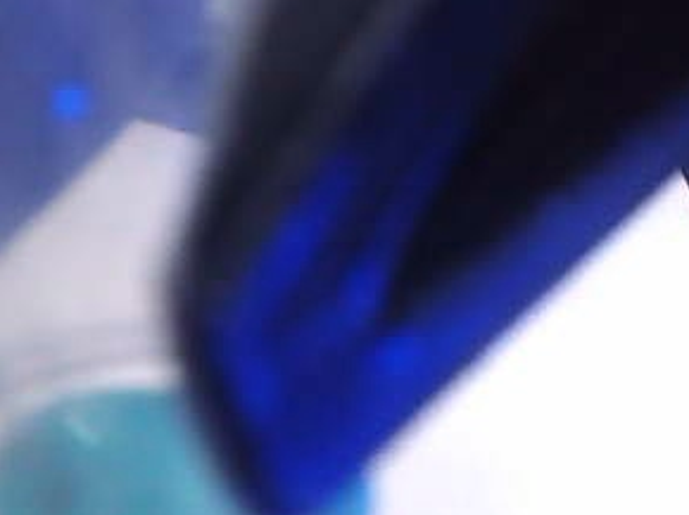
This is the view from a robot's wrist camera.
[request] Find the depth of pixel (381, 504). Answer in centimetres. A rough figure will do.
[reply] Roughly 20 centimetres.
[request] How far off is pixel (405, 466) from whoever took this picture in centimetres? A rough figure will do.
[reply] Roughly 22 centimetres.
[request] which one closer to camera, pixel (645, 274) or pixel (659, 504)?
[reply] Pixel (659, 504).
